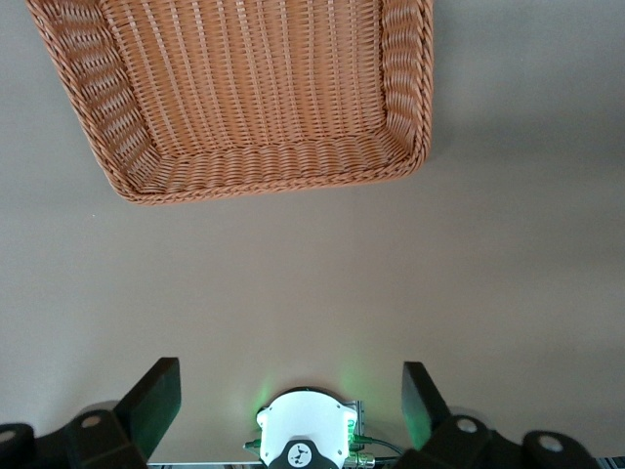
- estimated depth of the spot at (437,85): 16.1 inches
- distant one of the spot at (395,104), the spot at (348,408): the spot at (348,408)
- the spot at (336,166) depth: 16.2 inches
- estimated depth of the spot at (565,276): 21.1 inches
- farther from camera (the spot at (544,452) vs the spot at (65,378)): the spot at (65,378)
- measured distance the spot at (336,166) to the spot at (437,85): 5.6 inches
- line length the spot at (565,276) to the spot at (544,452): 21.2 inches
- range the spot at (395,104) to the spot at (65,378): 28.6 inches
